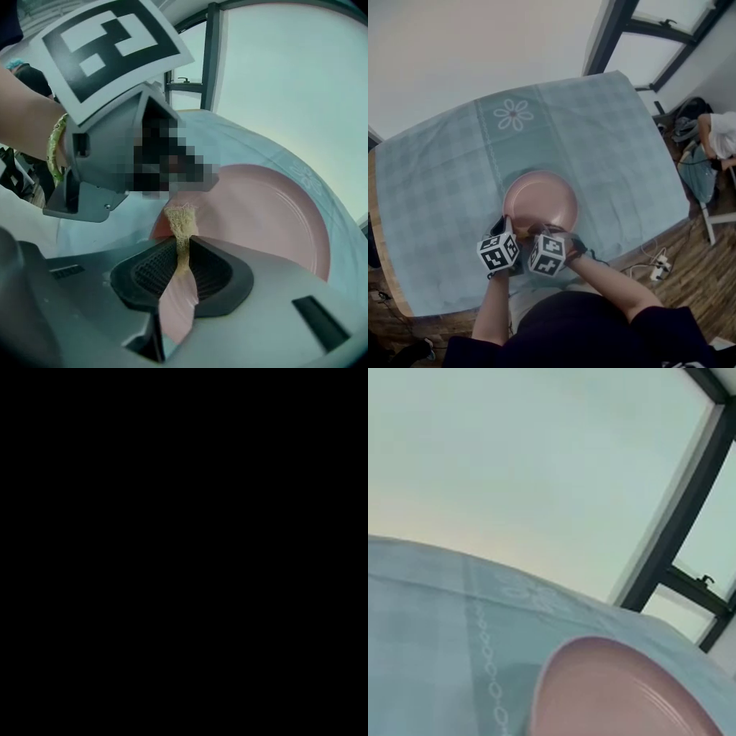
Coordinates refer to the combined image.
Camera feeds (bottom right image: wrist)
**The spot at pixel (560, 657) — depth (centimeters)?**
15.6 centimeters.

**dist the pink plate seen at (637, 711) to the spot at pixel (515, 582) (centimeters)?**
35.6 centimeters.

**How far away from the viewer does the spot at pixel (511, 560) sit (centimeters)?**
91.9 centimeters.

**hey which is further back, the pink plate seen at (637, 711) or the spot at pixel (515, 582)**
The spot at pixel (515, 582).

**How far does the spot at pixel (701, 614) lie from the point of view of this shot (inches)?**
55.2 inches.

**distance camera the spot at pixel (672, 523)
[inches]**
41.0 inches.

